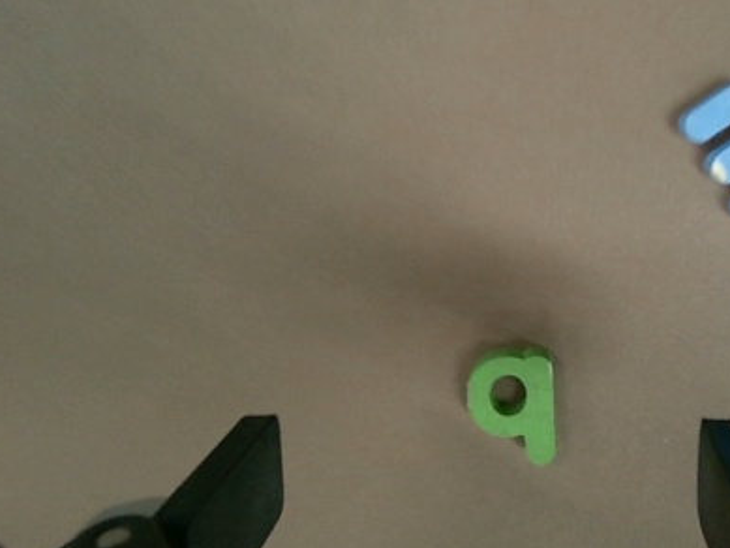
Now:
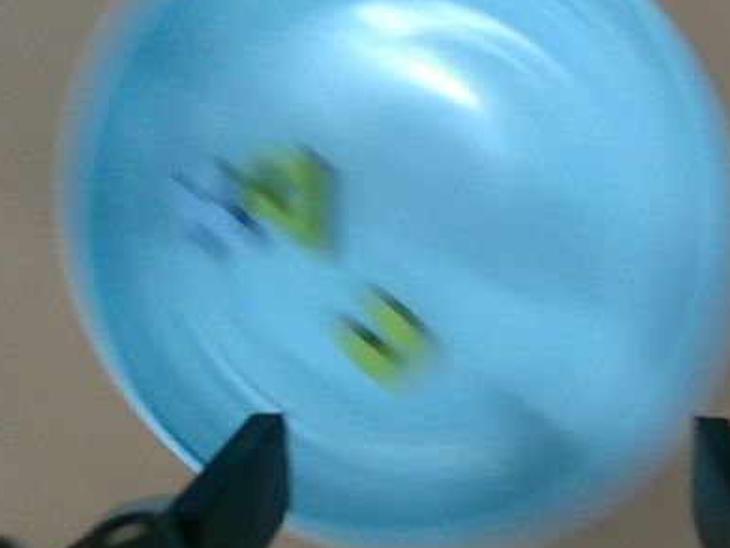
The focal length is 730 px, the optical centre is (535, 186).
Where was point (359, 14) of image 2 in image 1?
out of view
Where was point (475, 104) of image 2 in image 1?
out of view
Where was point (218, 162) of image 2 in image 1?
out of view
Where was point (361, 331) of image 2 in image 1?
out of view
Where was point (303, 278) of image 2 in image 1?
out of view
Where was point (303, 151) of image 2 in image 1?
out of view
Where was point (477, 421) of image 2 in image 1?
out of view
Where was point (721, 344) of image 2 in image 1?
out of view
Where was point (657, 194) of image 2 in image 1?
out of view
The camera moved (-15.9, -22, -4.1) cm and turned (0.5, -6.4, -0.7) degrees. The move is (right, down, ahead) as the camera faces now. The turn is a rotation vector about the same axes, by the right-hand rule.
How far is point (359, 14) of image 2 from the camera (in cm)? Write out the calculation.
In image 1: out of view, so can't triangulate
Depth by eye ≈ 22.7 cm
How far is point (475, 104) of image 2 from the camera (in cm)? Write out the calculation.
In image 1: out of view, so can't triangulate
Depth by eye ≈ 22.9 cm
